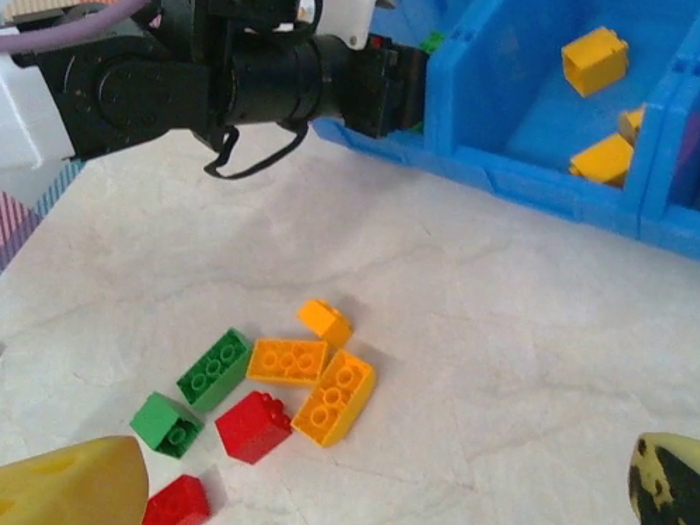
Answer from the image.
| the table near <385, 522> vs the spot at <368, 221> farther | the spot at <368, 221> |
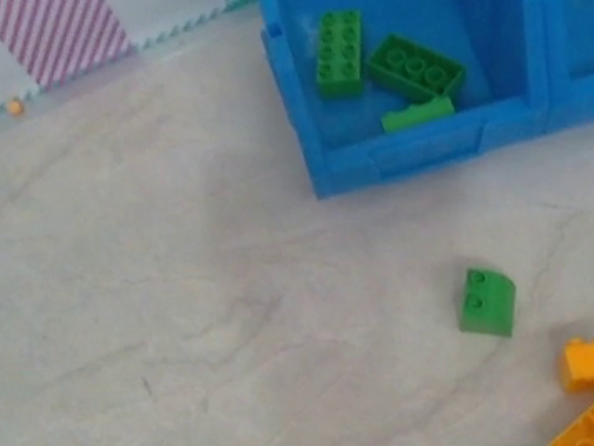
| the spot at <185, 416> vs the spot at <247, 115> farther | the spot at <247, 115> |
